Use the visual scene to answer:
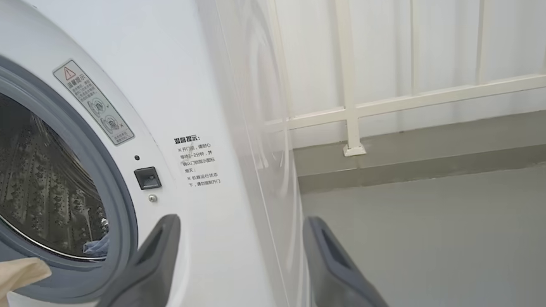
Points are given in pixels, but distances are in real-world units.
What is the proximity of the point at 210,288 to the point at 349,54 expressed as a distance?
83.3 centimetres

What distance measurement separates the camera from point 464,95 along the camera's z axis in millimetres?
1003

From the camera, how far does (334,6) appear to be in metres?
0.923

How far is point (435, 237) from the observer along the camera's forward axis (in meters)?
0.784

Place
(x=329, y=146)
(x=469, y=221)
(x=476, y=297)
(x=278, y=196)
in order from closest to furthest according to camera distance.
(x=278, y=196) → (x=476, y=297) → (x=469, y=221) → (x=329, y=146)

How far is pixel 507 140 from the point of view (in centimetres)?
100.6

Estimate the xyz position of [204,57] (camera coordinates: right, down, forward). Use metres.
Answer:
(-0.048, -0.068, 0.218)

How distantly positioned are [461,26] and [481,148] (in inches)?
14.12

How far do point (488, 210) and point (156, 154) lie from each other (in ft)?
2.892

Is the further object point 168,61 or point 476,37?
point 476,37

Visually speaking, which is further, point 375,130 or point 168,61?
point 375,130

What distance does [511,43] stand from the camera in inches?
37.85

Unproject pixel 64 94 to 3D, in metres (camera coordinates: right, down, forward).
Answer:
(-0.183, -0.052, 0.252)

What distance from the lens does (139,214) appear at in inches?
11.75

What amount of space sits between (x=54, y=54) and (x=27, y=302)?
0.369 m

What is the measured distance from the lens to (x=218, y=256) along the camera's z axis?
287mm

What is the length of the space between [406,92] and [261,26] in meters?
0.719

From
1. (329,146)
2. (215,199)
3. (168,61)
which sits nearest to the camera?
(168,61)

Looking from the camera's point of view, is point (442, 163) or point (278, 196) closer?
point (278, 196)

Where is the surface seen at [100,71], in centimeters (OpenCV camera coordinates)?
(-14.0, -6.8, 24.0)

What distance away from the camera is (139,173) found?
277mm

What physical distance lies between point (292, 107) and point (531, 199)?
684mm

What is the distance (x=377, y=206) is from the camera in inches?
36.96
